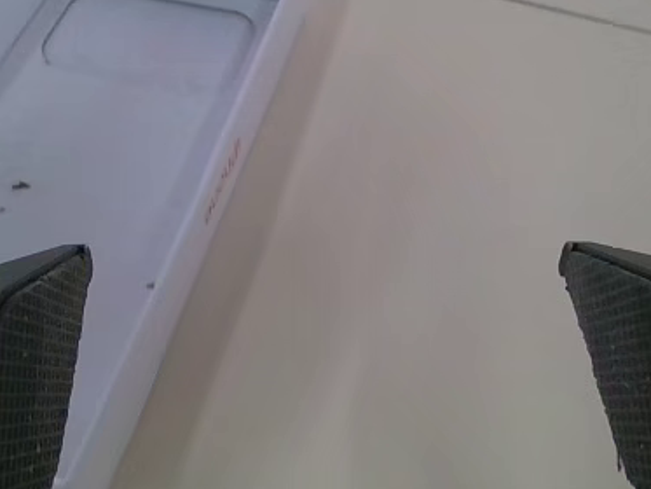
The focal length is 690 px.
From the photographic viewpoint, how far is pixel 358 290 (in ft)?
0.649

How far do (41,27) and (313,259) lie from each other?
0.147 metres

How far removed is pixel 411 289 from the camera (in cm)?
19.8

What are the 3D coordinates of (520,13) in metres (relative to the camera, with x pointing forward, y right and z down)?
(0.262, 0.073, -0.087)

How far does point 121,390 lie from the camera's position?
162mm

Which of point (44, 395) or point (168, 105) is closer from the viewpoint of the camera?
point (44, 395)

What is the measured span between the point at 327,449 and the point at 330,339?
3.0 centimetres

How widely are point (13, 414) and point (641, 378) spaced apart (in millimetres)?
72

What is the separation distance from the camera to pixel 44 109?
0.230m

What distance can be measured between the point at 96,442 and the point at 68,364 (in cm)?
7.3

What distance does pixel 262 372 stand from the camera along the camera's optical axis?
183 mm

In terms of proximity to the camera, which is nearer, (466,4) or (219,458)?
(219,458)

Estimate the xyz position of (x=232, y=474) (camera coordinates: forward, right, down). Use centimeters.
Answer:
(16.9, -2.3, 5.6)

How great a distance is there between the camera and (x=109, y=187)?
0.213 metres

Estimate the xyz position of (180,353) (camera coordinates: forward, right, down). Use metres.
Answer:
(0.184, -0.039, 0.029)

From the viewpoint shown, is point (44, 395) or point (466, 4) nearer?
point (44, 395)

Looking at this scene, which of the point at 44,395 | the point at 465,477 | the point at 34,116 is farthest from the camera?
the point at 34,116

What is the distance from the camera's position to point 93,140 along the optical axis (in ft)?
0.731

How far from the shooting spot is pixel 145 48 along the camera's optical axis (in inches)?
9.73

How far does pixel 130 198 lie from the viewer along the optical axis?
0.690ft

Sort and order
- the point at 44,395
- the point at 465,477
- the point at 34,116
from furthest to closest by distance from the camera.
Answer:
the point at 34,116
the point at 465,477
the point at 44,395

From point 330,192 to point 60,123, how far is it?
0.096 meters

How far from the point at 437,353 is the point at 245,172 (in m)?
0.080
